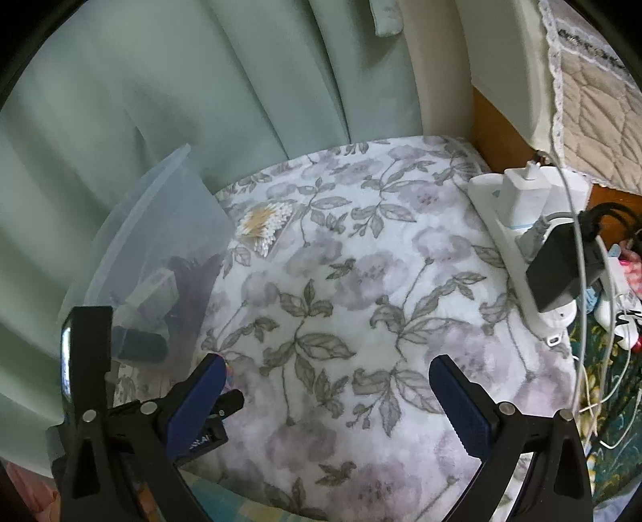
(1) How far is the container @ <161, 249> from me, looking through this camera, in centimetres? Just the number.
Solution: 23.6
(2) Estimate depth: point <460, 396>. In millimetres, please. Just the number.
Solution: 75
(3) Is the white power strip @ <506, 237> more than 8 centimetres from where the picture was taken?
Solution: Yes.
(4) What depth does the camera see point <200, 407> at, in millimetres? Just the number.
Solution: 79
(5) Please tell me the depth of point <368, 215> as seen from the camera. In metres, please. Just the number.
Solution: 0.288
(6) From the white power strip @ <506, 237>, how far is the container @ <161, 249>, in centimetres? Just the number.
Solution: 36.0
